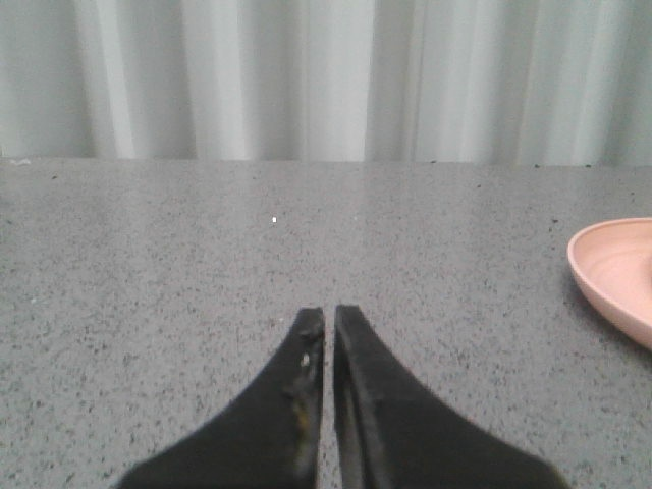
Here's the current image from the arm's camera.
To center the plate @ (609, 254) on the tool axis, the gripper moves 208 millimetres to the right and 77 millimetres down.
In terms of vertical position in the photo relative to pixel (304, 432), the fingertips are further up.
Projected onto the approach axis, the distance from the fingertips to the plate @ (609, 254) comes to 234 millimetres.
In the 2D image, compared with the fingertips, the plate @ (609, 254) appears higher.
